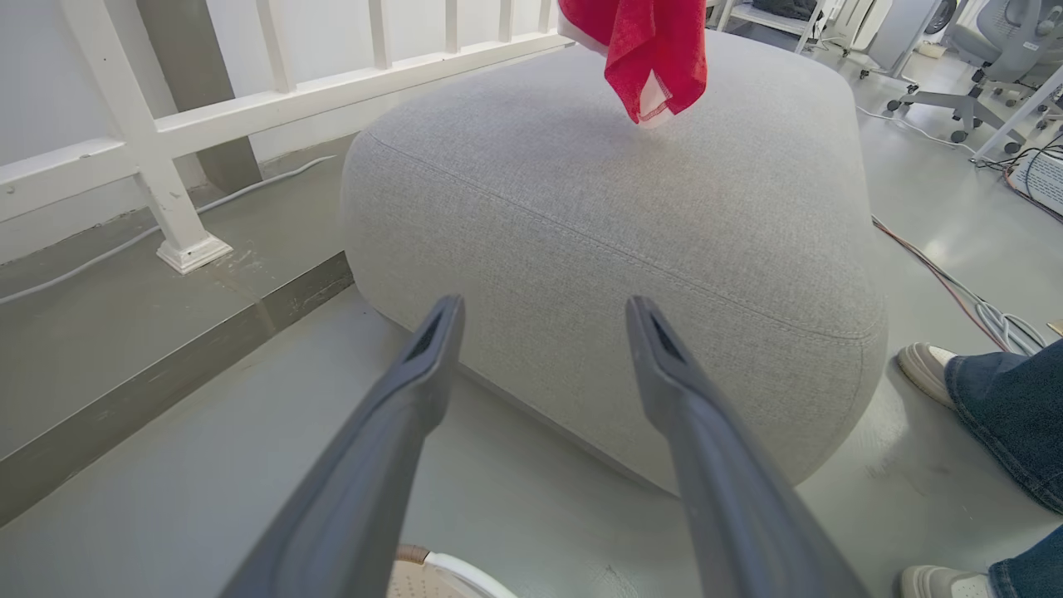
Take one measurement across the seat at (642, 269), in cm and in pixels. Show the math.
Actual size ≈ 54.5 cm
Edge pixels: (368, 301), (879, 243)
Apparent size = √((879 − 368)² + (301 − 243)²) = 514 px
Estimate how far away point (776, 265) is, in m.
0.305
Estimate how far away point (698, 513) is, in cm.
6.8
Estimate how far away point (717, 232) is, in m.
0.321
